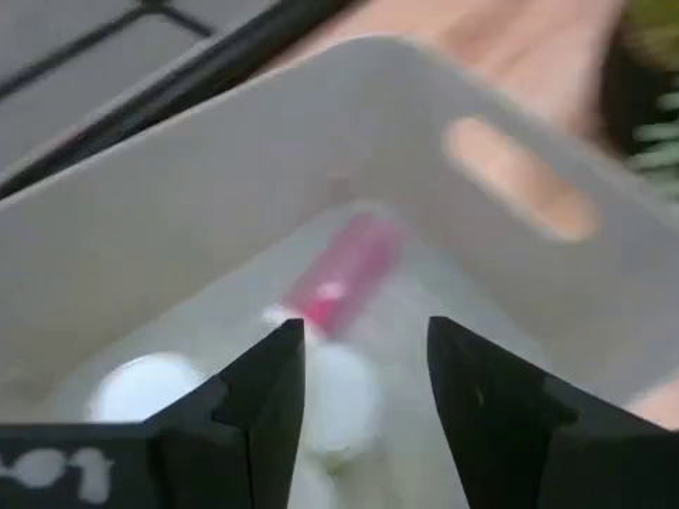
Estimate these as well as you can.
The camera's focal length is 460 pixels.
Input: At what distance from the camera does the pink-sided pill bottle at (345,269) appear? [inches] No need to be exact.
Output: 8 in
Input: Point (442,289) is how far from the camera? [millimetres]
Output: 199 mm
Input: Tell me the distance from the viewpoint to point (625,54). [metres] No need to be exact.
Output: 0.21 m
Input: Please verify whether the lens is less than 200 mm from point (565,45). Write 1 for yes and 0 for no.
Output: 0
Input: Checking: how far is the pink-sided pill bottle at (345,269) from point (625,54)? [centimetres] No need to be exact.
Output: 16 cm
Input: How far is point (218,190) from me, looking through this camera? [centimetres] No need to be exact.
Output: 16 cm
